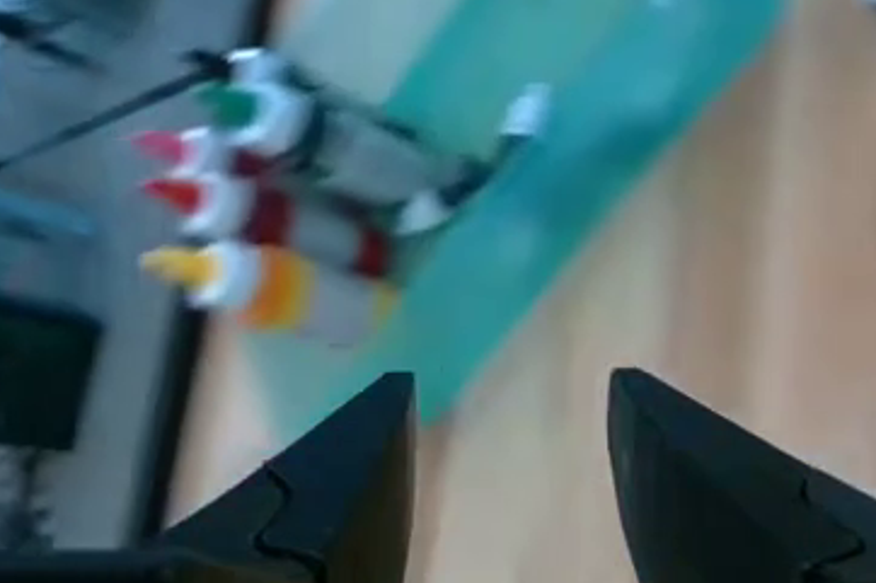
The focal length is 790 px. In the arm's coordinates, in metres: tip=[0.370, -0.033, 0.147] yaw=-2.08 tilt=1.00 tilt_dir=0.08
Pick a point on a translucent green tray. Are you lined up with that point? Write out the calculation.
Translucent green tray: pixel (453, 20)
Spot straight below the gripper: (861, 516)
Offset right in the image: about -0.141 m
Offset up in the image: about 0.259 m
Image right, in the arm's axes = (cos(yaw), sin(yaw)) = (cos(-2.08), sin(-2.08)) = (-0.487, -0.873)
Image up, in the arm's axes = (-sin(yaw), cos(yaw)) = (0.873, -0.487)
Move = offset right * image right + offset up * image up = -0.141 * (-0.487, -0.873) + 0.259 * (0.873, -0.487) = (0.295, -0.003) m
Target = tip + move = (0.370, -0.033) + (0.295, -0.003) = (0.665, -0.036) m
Distance to move = sqrt(0.295^2 + (-0.003)^2) = 0.295 m
Lined up (within 0.02 m)? 0.295 >= 0.02, so no
